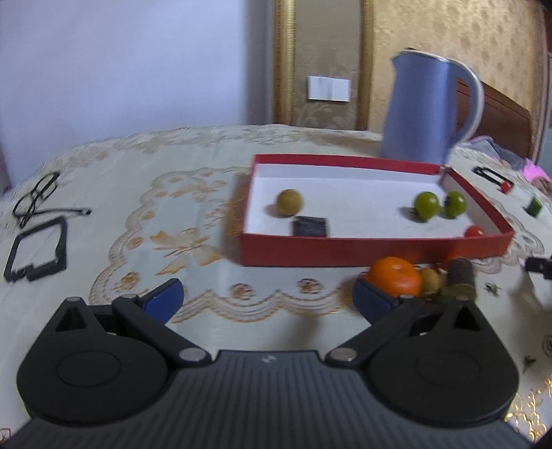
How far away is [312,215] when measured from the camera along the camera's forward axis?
0.275 metres

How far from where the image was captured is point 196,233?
244 mm

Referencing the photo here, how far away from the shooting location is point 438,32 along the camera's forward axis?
2.695 feet

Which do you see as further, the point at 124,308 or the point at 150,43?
the point at 150,43

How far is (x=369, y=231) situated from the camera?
250mm

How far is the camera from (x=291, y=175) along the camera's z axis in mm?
352

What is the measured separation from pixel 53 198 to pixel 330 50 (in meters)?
0.931

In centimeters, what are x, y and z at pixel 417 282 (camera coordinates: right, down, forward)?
(10.4, 4.5, 15.4)

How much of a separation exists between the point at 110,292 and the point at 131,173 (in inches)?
10.39

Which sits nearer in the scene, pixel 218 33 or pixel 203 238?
pixel 203 238

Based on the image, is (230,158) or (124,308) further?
(230,158)

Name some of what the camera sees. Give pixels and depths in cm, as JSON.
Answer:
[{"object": "blue kettle", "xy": [424, 111], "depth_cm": 36.3}, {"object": "yellowish round fruit", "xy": [290, 203], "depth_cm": 26.0}, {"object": "small dark packet", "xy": [309, 226], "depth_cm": 19.9}, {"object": "red box", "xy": [373, 249], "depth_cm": 19.4}, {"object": "kiwi-like fruit", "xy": [432, 280], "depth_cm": 16.3}]

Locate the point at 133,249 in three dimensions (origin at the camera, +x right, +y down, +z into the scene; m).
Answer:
(-0.128, 0.029, 0.220)

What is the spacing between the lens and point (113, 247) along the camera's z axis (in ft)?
0.727

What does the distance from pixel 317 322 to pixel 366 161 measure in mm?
260

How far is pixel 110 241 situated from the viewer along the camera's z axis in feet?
0.756

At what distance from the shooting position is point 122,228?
0.814ft
